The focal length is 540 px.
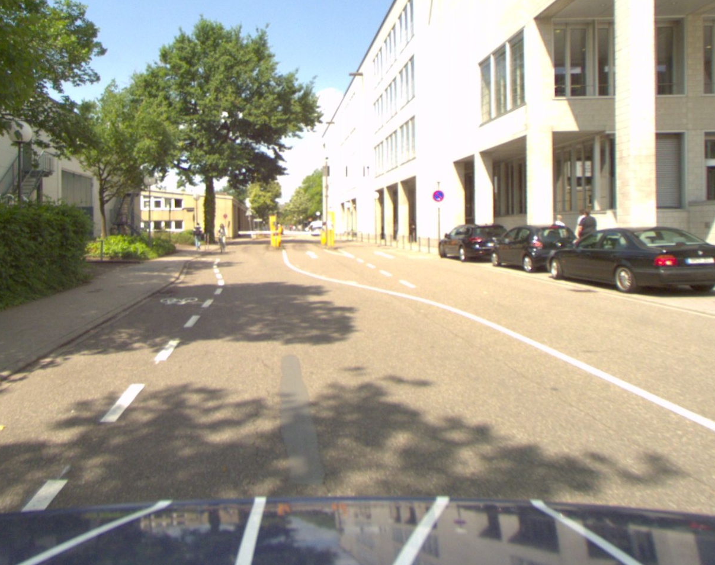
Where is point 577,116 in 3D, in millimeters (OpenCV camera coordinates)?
(7789, -6159, 21076)

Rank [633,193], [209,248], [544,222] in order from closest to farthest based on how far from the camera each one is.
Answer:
1. [633,193]
2. [544,222]
3. [209,248]

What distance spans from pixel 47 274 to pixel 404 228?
33.5m

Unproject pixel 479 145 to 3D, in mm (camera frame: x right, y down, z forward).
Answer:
(5455, -6514, 26323)

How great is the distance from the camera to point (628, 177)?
52.7 ft

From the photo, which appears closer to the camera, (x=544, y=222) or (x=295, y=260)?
(x=544, y=222)

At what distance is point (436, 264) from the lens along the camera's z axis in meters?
22.0

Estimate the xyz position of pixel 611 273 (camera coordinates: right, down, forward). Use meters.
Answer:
(5.36, -0.26, 13.10)

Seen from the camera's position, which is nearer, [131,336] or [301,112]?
[131,336]

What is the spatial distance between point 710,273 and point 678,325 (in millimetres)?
2562

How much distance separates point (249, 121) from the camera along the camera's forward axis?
40542 mm

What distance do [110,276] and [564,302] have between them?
41.4 ft

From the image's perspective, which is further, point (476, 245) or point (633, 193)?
point (476, 245)

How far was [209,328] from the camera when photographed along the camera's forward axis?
8.57m

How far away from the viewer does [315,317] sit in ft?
31.4

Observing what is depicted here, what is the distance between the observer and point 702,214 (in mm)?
21647

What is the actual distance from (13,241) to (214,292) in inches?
189

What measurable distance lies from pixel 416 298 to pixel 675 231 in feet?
46.9

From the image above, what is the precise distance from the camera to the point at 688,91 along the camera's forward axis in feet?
71.0

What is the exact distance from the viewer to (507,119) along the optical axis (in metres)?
23.2

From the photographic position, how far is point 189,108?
3862 centimetres

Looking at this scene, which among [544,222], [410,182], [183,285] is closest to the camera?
[183,285]

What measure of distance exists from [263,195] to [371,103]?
72.2ft
